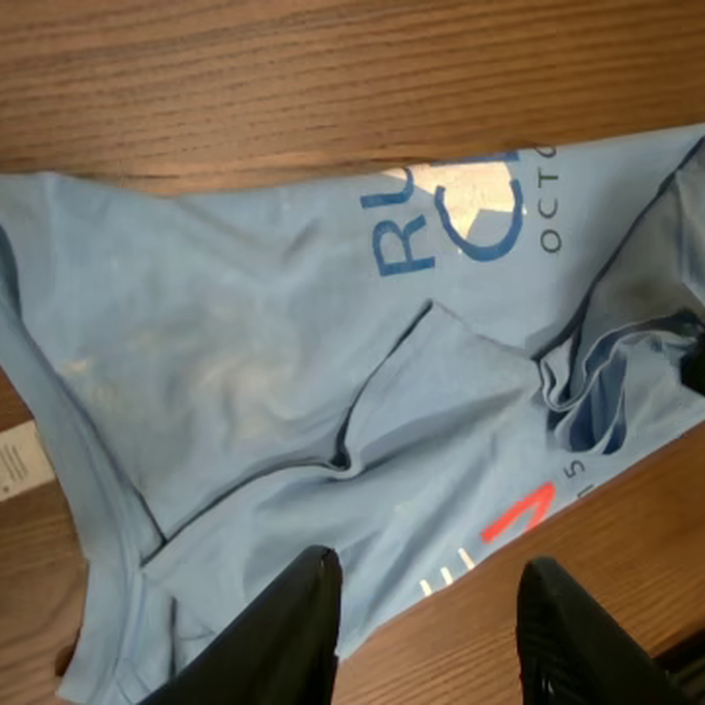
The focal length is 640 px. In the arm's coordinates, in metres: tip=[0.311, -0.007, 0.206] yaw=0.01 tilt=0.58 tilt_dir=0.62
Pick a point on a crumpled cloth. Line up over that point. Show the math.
Crumpled cloth: pixel (598, 382)
Spot straight below the gripper: (203, 370)
Gap right in the picture ~ 0.215 m
Gap up in the picture ~ -0.019 m
Picture right, in the arm's axes = (cos(yaw), sin(yaw)) = (cos(0.01), sin(0.01)) = (1.000, 0.010)
Picture up, in the arm's axes = (-sin(yaw), cos(yaw)) = (-0.010, 1.000)
Move = gap right * picture right + gap up * picture up = 0.215 * (1.000, 0.010) + (-0.019) * (-0.010, 1.000) = (0.215, -0.017) m
New position = tip + move = (0.311, -0.007) + (0.215, -0.017) = (0.526, -0.024) m
Length of the move = sqrt(0.215**2 + (-0.017)**2) = 0.216 m
Already lined up (within 0.02 m)? 0.216 >= 0.02, so no
